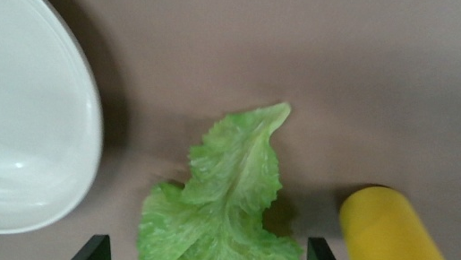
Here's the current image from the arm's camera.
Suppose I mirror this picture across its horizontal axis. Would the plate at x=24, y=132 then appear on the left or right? left
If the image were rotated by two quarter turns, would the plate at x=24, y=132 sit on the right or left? right
